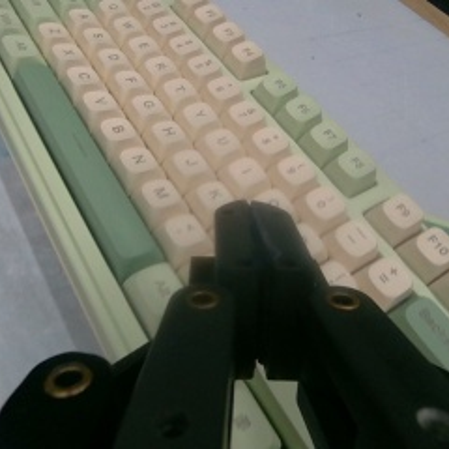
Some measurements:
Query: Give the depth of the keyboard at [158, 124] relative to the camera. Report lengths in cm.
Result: 17.7 centimeters.
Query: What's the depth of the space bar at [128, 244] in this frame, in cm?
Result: 14.1 centimeters.
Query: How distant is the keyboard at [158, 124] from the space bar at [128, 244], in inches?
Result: 2.4 inches.
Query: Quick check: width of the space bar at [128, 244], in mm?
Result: 17 millimeters.
